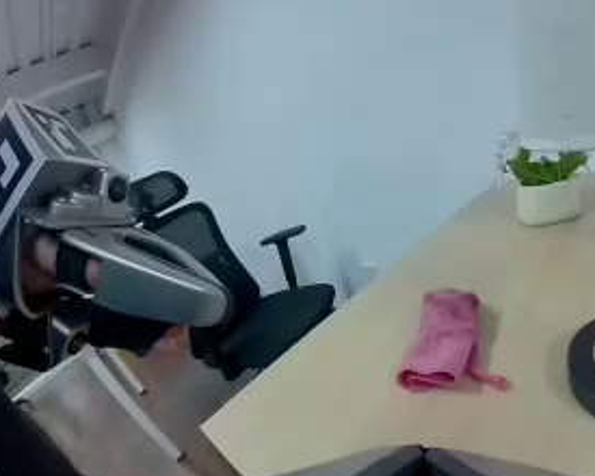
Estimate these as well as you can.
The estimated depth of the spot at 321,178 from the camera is 1600 mm.
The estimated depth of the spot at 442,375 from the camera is 281 mm.
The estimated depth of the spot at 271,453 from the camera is 309 mm.
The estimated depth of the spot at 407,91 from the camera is 1066 mm.
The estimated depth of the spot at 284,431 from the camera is 332 mm.
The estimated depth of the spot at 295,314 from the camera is 1366 mm.
